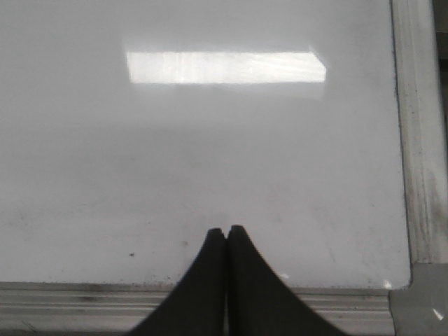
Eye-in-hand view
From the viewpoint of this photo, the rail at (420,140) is 15.9cm away.
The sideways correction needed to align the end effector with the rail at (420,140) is 8.9cm to the right.
